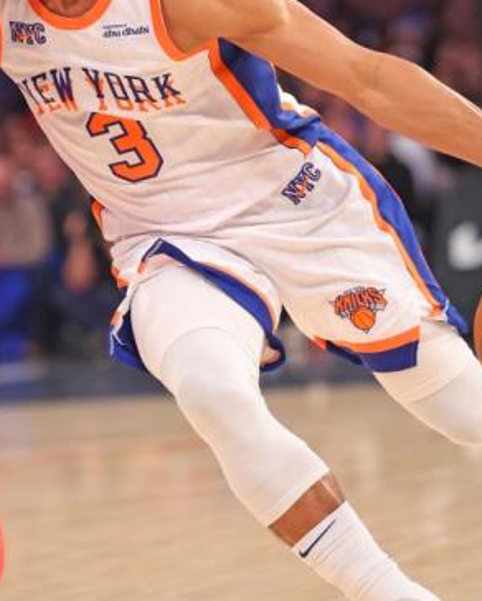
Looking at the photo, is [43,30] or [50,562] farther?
[50,562]

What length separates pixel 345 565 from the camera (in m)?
8.19

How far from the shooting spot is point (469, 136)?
8400 mm

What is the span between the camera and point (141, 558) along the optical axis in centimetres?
1220

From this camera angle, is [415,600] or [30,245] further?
[30,245]

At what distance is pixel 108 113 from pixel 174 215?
11.6 inches

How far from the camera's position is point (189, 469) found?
16299mm

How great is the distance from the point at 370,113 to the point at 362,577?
94 cm

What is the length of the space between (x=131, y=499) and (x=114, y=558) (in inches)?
102

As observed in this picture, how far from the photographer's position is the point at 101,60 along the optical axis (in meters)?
8.72

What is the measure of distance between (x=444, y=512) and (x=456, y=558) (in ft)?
5.85

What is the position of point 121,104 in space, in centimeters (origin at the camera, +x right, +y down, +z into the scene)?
(-25, -41, 879)

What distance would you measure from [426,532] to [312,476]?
14.4 ft

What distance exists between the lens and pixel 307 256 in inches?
349

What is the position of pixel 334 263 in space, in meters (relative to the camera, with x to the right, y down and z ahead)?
(0.20, -0.08, 8.85)

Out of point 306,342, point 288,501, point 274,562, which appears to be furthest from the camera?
point 306,342

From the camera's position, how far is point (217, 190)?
353 inches

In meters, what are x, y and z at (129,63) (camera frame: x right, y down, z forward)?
(-0.23, -0.49, 8.69)

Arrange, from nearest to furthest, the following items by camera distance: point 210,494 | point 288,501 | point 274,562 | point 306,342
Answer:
point 288,501 → point 274,562 → point 210,494 → point 306,342

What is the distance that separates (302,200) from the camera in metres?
9.02

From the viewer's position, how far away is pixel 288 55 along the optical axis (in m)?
8.39

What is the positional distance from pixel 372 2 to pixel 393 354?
73.5 ft
